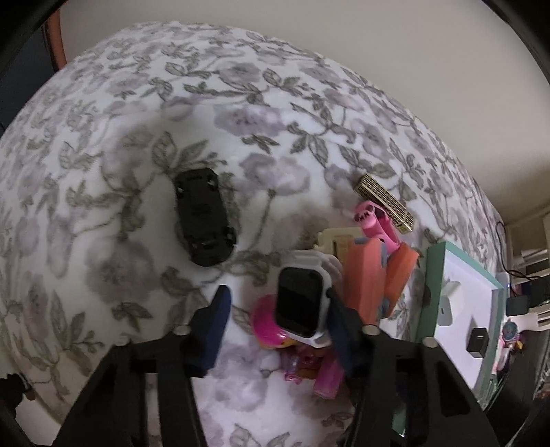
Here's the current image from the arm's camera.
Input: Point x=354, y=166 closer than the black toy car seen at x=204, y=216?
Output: no
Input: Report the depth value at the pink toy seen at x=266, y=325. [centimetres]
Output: 12.5
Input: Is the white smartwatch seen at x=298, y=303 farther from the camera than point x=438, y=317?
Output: no
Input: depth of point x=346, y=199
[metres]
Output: 0.205
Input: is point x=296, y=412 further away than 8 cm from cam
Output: yes
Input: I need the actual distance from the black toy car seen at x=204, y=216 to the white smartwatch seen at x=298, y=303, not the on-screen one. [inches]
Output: 3.4
